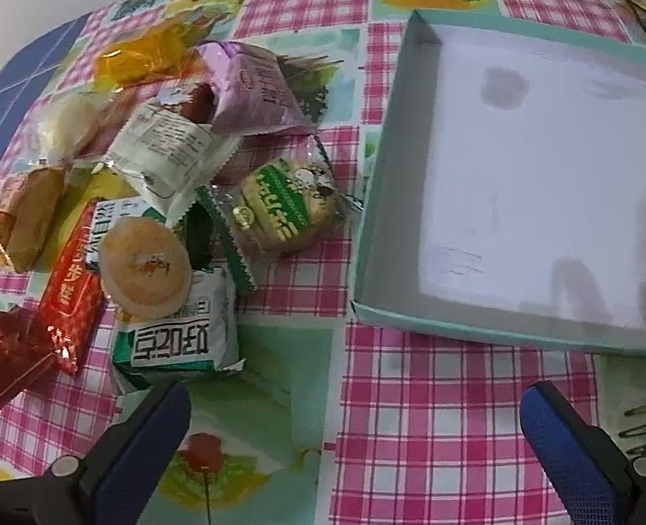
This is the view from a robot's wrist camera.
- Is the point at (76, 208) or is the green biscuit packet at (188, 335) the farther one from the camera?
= point at (76, 208)
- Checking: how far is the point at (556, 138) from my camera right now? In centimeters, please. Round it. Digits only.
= 21
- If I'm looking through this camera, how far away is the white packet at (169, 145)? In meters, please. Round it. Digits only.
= 0.21
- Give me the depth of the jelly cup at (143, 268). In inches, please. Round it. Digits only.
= 7
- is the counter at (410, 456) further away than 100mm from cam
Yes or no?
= Yes.
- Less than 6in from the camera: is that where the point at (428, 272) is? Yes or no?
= No.
